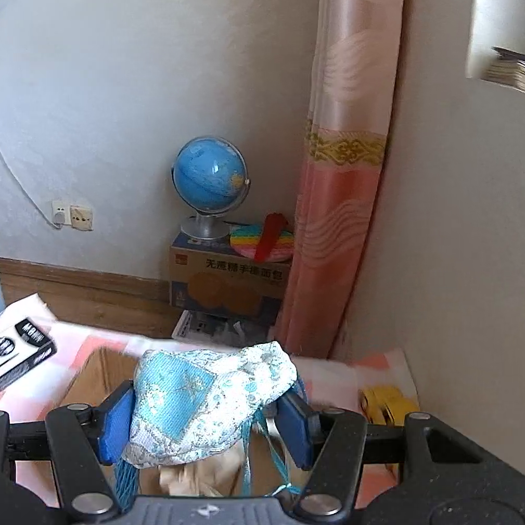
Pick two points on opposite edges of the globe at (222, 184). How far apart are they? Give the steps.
Physical size: about 18.9 cm
Endpoints: (178, 193), (249, 180)
Apparent size = sqrt((249 - 178)^2 + (193 - 180)^2) = 72 px
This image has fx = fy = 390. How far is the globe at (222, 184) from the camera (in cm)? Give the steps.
Distance from the camera = focal length * physical size / apparent size = 390 * 18.9 / 72 = 102.4 cm
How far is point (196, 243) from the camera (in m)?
1.068
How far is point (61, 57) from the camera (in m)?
0.989
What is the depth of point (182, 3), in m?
0.857
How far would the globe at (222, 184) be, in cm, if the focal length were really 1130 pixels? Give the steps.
Distance from the camera = focal length * physical size / apparent size = 1130 * 18.9 / 72 = 296.6 cm
